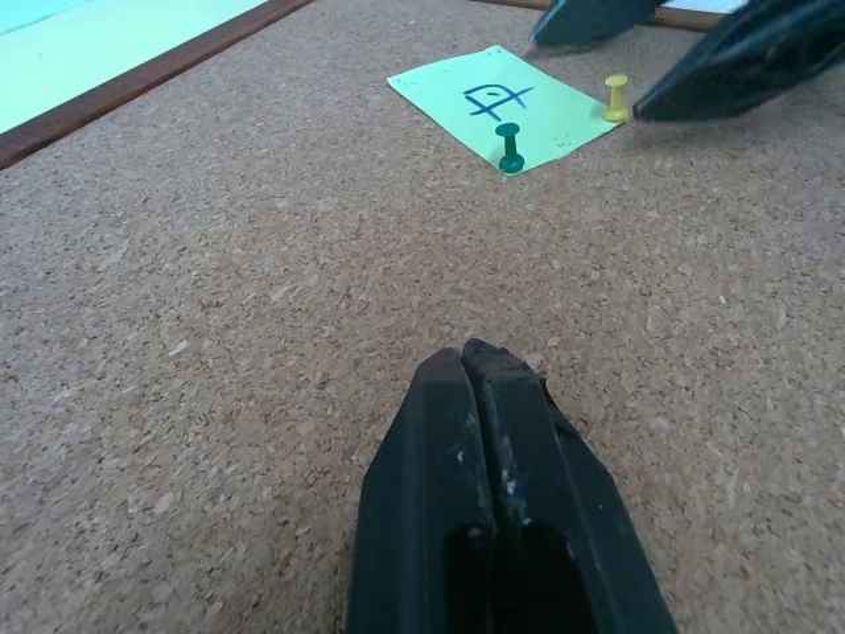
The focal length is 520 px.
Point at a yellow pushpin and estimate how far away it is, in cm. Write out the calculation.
Position in the image: (617, 112)
Edges: (615, 74), (615, 122)
Span in pixels = 122 - 74 = 48 px
Actual span: about 1.4 cm
Depth = focal length * actual span / span in pixels = 520 * 1.4 / 48 = 15.2 cm
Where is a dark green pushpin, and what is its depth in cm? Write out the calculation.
Position in the image: (511, 164)
Edges: (507, 123), (512, 171)
Span in pixels = sqrt((512 - 507)^2 + (171 - 123)^2) = 48 px
Actual span: about 1.5 cm
Depth = focal length * actual span / span in pixels = 520 * 1.5 / 48 = 16.2 cm
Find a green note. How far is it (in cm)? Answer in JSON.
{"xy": [473, 93], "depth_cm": 18.7}
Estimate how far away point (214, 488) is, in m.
0.093
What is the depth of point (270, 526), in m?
0.088
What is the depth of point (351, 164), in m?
0.160
